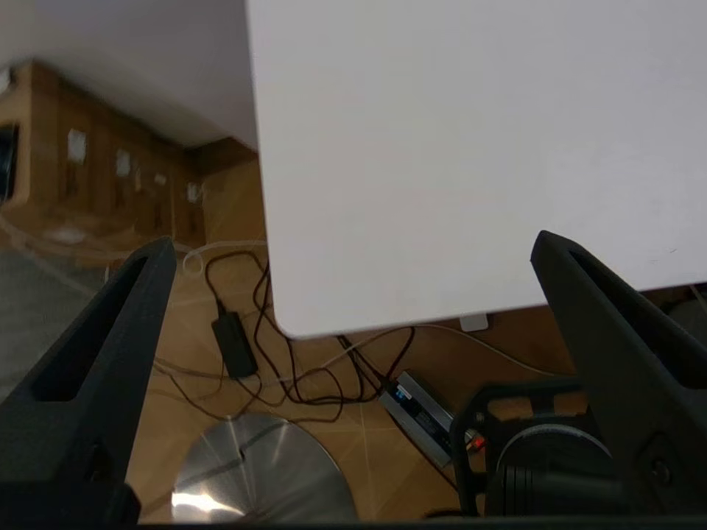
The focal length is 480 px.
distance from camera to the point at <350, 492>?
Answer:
1235 mm
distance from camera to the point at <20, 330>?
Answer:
1833 mm
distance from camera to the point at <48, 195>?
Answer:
957 mm
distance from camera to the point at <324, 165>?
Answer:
518 mm
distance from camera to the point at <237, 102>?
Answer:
1135 mm
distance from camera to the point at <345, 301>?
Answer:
487 mm
